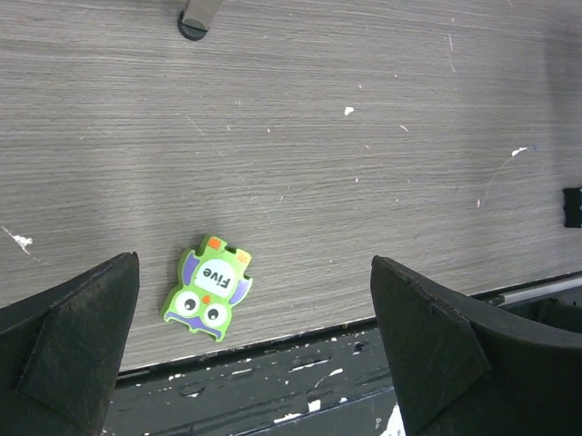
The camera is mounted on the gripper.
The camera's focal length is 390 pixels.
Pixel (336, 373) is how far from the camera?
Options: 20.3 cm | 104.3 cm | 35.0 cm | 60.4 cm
35.0 cm
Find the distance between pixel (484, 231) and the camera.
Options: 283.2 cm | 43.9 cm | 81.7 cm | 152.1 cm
43.9 cm
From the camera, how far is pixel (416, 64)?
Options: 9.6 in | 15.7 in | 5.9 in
15.7 in
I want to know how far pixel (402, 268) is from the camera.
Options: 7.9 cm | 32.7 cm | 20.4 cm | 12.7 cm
12.7 cm
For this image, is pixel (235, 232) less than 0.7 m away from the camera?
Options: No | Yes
Yes
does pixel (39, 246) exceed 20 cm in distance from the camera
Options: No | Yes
Yes
